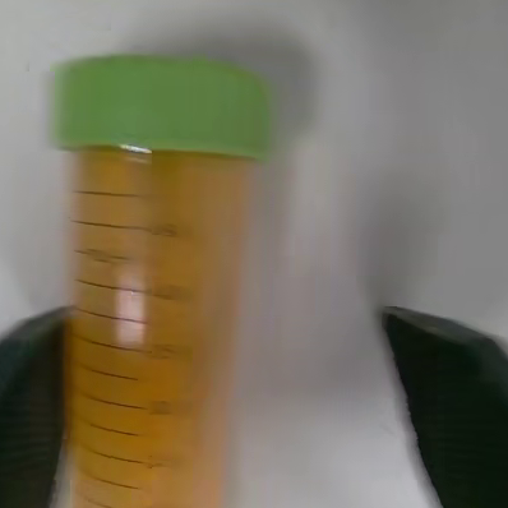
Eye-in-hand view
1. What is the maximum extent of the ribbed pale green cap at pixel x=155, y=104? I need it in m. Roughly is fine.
My estimate is 0.03 meters.
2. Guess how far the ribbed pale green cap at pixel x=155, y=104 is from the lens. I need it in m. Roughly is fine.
The ribbed pale green cap at pixel x=155, y=104 sits about 0.07 meters away.
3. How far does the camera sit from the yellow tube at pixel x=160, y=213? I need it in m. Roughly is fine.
Roughly 0.07 meters from the viewpoint.
